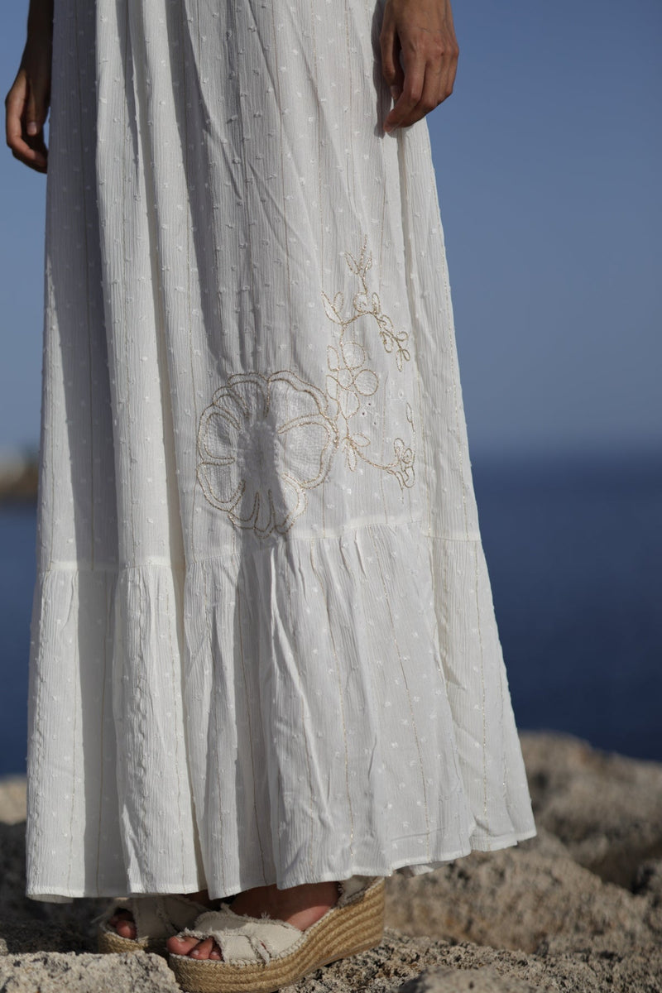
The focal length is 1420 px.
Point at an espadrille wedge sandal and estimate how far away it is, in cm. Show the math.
Pixel: (148, 923)
Opposite edges: (98, 937), (208, 907)
Span in pixels = sqrt((208 - 98)^2 + (937 - 907)^2) = 114 px
Real span: about 11.5 cm
Distance from the camera = focal length * real span / span in pixels = 1420 * 11.5 / 114 = 143.2 cm
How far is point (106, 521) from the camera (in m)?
1.45
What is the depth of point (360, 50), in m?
1.44
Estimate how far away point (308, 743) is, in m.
1.32
